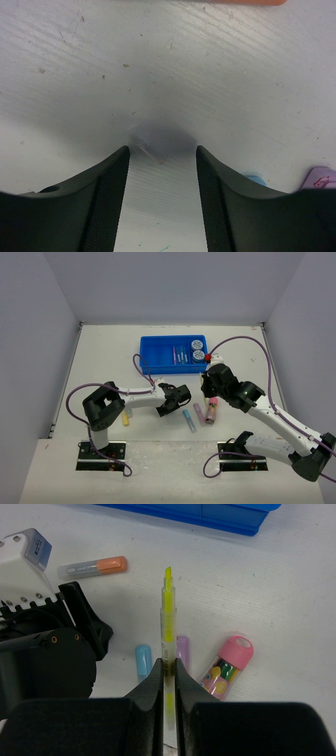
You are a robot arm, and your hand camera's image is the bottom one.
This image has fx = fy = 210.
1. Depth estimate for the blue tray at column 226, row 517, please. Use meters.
From the viewpoint of this photo, the blue tray at column 226, row 517 is 0.278 meters away.
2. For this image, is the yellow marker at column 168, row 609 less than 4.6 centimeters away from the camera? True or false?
False.
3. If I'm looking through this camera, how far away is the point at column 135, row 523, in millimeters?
The point at column 135, row 523 lies at roughly 330 millimeters from the camera.
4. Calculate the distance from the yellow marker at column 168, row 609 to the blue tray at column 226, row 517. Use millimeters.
Measured in 3D, the distance from the yellow marker at column 168, row 609 to the blue tray at column 226, row 517 is 232 millimeters.
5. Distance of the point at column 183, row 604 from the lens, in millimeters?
In camera coordinates, the point at column 183, row 604 has a depth of 326 millimeters.
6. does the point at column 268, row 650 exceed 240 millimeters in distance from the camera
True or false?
True.
